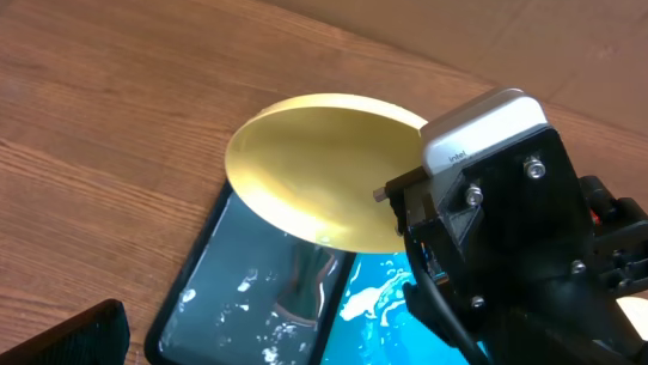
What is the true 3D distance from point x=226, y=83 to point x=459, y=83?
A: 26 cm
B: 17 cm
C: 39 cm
C
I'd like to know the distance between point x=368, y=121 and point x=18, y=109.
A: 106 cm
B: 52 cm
B
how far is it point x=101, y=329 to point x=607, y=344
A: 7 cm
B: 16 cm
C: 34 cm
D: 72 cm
B
